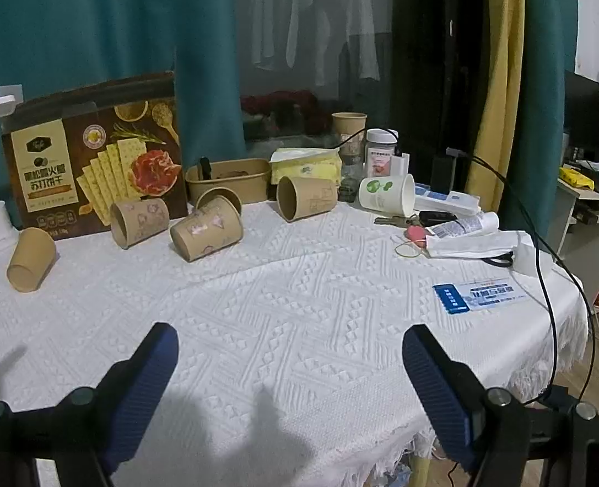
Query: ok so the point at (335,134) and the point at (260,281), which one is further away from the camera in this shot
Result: the point at (335,134)
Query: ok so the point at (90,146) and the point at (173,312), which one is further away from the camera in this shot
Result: the point at (90,146)
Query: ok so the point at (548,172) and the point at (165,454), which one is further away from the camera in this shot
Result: the point at (548,172)
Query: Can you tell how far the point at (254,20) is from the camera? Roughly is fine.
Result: 83 cm
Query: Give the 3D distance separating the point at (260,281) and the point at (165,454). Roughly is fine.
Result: 24 cm
